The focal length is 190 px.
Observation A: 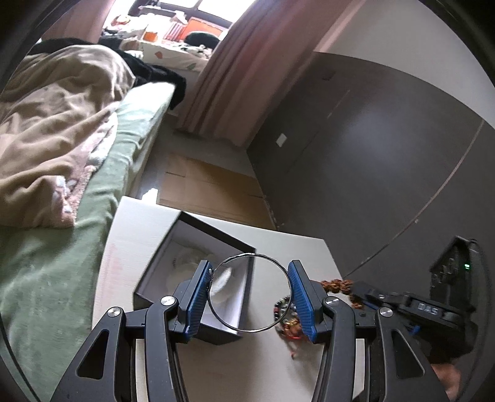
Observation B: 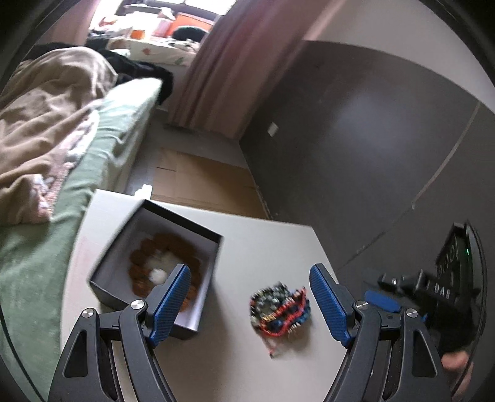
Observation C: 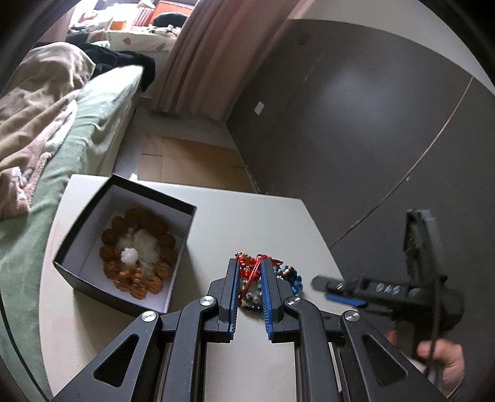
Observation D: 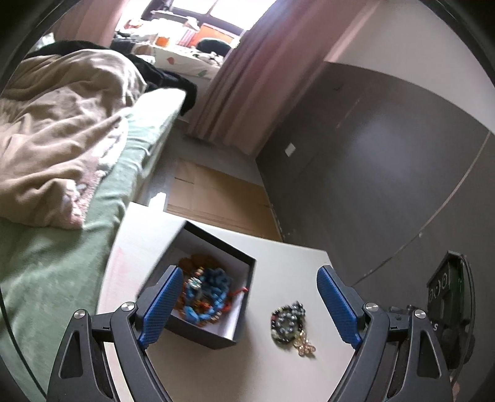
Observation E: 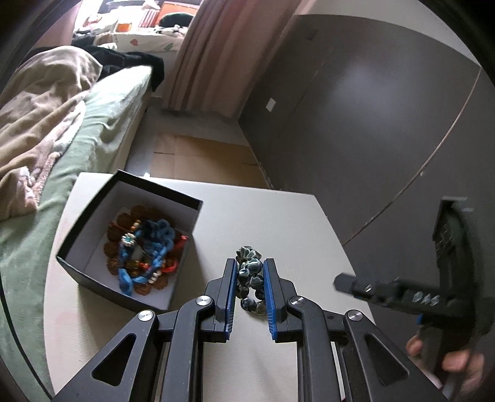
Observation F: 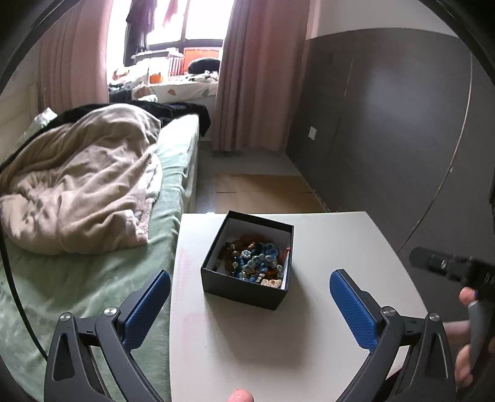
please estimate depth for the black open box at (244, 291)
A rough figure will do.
22 cm.
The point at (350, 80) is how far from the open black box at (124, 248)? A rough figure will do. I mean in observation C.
96 cm.
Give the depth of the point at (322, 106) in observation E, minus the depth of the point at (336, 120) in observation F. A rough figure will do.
-20 cm.
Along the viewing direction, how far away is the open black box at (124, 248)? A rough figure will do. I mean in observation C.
16 cm.
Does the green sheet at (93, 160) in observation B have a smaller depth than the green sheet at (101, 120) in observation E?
Yes.
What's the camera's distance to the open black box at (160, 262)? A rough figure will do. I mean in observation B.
19 cm.
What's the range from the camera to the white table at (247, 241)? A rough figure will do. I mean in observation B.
31 cm.
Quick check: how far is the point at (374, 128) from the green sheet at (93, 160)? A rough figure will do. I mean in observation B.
93 cm.
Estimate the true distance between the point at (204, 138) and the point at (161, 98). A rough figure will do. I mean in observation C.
49 cm.
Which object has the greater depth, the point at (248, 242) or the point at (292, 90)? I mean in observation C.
The point at (292, 90).
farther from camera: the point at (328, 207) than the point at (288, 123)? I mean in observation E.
No.
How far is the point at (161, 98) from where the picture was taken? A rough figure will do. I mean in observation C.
115 cm.
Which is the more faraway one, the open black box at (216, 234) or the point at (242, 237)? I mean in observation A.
The point at (242, 237).
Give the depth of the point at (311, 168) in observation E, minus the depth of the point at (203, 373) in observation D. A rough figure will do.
70 cm.
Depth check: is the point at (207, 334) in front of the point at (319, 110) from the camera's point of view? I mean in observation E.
Yes.
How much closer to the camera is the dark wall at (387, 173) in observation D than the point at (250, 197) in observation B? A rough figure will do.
58 cm.
